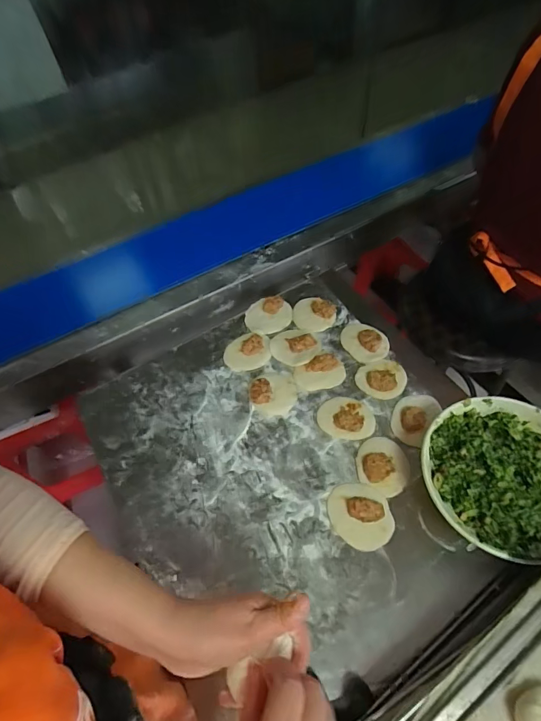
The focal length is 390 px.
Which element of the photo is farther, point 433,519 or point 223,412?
point 223,412

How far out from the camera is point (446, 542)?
574 mm

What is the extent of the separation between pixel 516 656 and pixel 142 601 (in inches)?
15.36

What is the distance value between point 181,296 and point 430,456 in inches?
22.40

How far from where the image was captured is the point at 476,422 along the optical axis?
593mm

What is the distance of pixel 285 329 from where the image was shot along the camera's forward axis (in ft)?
2.626

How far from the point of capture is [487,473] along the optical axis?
1.833ft

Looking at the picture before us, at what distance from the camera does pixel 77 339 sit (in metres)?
0.761

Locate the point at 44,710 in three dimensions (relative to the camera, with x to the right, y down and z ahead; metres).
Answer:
(-0.133, 0.207, 0.233)

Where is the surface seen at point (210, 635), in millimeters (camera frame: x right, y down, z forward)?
(-48, 221, 317)

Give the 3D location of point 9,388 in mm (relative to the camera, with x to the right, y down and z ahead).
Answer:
(-489, 53, 739)

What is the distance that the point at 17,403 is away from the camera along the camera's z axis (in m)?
0.764

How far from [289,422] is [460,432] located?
0.887 feet

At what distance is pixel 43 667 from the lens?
0.814 feet

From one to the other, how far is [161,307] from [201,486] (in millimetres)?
379

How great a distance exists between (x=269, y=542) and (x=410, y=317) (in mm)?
655

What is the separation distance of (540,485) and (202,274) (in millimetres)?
699

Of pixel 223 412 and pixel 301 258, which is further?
pixel 301 258

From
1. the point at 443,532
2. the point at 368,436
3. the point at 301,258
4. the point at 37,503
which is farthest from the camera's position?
the point at 301,258

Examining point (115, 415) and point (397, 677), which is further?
point (115, 415)

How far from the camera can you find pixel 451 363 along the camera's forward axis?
3.072 ft

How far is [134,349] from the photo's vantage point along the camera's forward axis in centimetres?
81.8

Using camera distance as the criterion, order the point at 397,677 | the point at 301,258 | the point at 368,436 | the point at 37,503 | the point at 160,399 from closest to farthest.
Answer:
the point at 37,503
the point at 397,677
the point at 368,436
the point at 160,399
the point at 301,258
